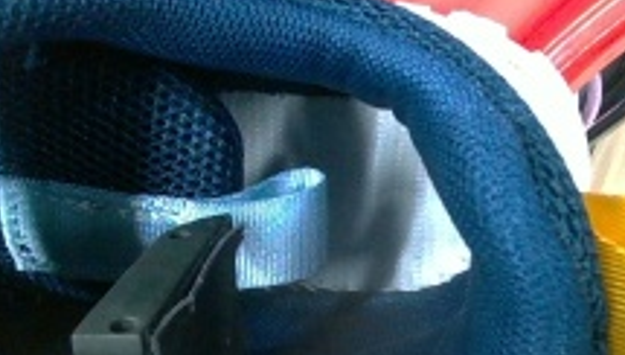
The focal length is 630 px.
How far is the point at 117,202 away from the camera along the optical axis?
0.105 meters

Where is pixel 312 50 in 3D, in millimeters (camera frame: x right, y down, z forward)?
(0, -16, 82)

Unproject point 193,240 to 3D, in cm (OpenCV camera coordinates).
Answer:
(-1.7, 0.9, 9.3)

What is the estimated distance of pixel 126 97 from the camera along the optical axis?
0.323ft

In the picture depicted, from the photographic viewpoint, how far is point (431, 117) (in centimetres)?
7.7

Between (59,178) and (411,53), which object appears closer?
(411,53)

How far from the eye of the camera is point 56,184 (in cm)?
10.2

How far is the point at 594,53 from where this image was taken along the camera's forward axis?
0.167 meters

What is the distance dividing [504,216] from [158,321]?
4.1 centimetres

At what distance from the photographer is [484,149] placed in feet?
0.238

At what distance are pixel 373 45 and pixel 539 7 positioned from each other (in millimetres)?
115

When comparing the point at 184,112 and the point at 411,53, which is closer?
the point at 411,53

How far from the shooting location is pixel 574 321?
0.227 ft

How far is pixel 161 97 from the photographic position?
9.9cm

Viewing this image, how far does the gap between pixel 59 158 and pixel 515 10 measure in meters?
0.129

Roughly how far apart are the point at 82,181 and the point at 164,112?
1.8cm
